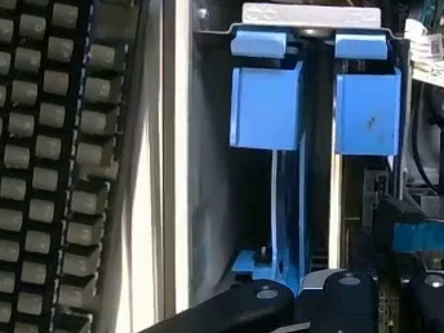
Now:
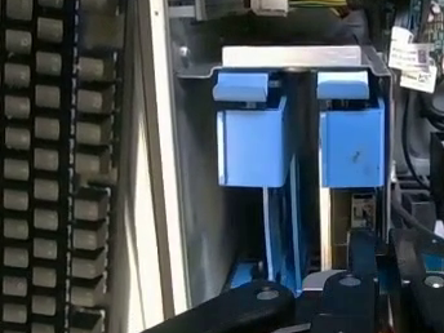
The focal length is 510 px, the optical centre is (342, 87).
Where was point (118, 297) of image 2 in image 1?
[107, 301]
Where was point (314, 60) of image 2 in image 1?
[333, 20]
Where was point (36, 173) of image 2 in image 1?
[37, 161]
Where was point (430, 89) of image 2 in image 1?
[442, 85]
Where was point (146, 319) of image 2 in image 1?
[134, 326]
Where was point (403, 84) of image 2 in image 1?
[415, 77]
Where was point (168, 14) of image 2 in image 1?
out of view
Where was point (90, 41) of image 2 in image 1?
[103, 32]
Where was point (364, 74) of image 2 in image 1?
[383, 37]
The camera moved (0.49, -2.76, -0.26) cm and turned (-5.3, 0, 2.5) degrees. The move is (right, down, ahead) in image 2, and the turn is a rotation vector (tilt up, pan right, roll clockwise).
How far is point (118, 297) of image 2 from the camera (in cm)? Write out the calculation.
Match in image 1: (107, 301)
Lens distortion: small
With the camera's turn undone = (107, 301) rotated by (5.3, 0, -2.5) degrees = (123, 257)
Shift in y = 257 − 297 = -40 px
Pixels from centre = 257 − 87 = 170 px
Depth = (focal length × move down − pixels from centre × move ahead) / shift = (510 × (-2.76) − 170 × (-0.26)) / (-40) = (-1407.6 − (-44.2)) / (-40) = -1363.4 / (-40) = 34.1 cm
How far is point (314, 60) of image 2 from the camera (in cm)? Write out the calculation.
Match in image 1: (333, 20)
Lens distortion: small
With the camera's turn undone = (333, 20) rotated by (5.3, 0, -2.5) degrees = (329, -28)
Shift in y = -28 − 60 = -88 px
Pixels from centre = -28 − 87 = -115 px
Depth = (focal length × move down − pixels from centre × move ahead) / shift = (510 × (-2.76) − (-115) × (-0.26)) / (-88) = (-1407.6 − 29.9) / (-88) = -1437.5 / (-88) = 16.3 cm
